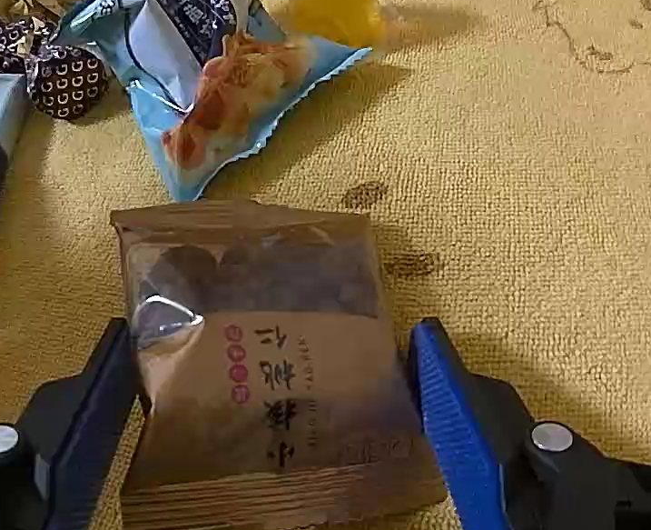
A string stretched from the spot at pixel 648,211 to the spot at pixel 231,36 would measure one hundred thirty-six millimetres.
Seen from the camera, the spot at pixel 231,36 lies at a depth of one hundred sixty-two millimetres.
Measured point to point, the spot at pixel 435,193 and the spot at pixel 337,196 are twenty-eight millimetres apart.
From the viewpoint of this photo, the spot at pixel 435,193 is one hundred fifty-five millimetres away.
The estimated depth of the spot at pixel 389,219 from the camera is one hundred fifty-three millimetres.
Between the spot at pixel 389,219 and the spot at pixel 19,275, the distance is one hundred nineteen millimetres.
